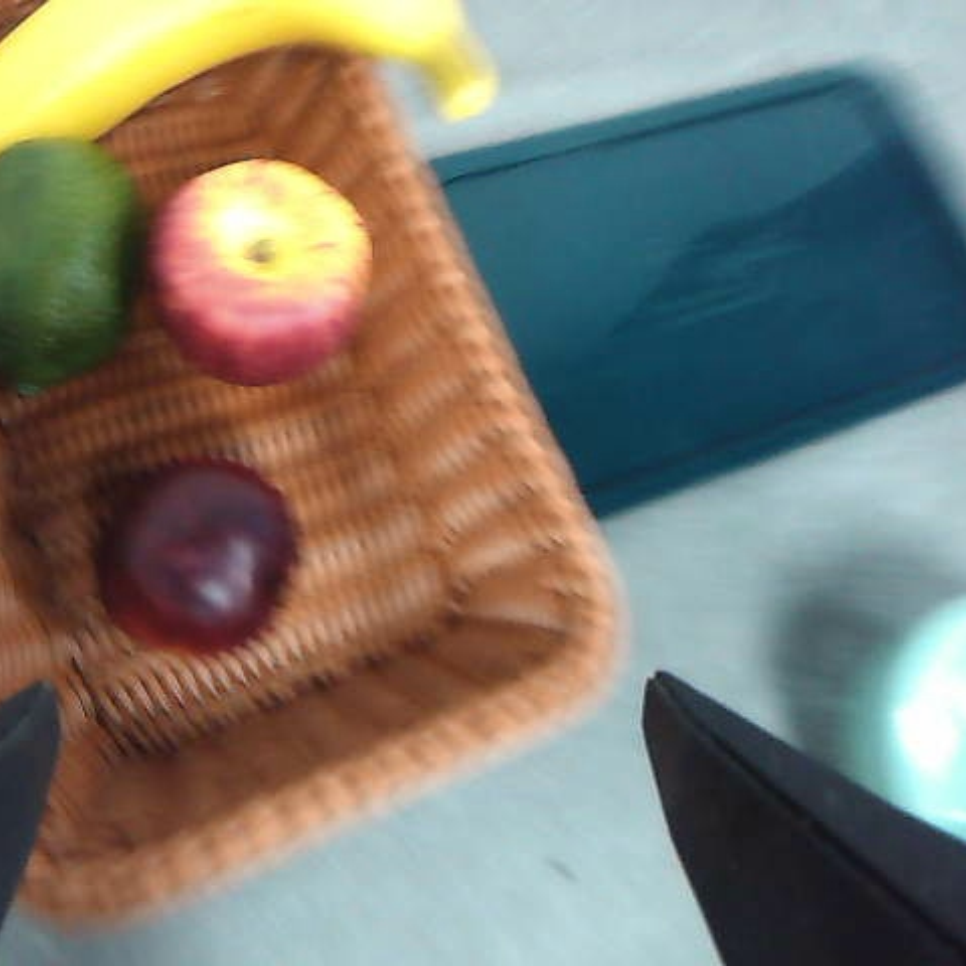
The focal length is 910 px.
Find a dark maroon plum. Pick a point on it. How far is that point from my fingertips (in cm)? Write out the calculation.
Where the fingertips would meet: pixel (362, 703), depth: about 12.3 cm
Dark maroon plum: pixel (200, 542), depth: about 25.4 cm
Forward = object depth - fingertip depth = 25.4 - 12.3 = 13.1 cm
Right of the fingertips: about -4.4 cm
Down from the fingertips: about -1.3 cm
Total distance = sqrt(forward^2 + right^2 + down^2) = sqrt(13.1^2 + (-4.4)^2 + (-1.3)^2) = 13.9 cm
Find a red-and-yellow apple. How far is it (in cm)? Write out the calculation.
Location: (262, 250)
Opposite edges: (242, 162), (285, 379)
Apparent size = sqrt((285 - 242)^2 + (379 - 162)^2) = 221 px
True size: about 6.7 cm
Distance from the camera = focal length * true size / apparent size = 910 * 6.7 / 221 = 27.6 cm
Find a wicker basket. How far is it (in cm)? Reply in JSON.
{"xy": [441, 632], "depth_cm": 32.2}
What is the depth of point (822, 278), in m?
0.40
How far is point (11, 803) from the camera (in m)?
0.11
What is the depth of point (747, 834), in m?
0.10
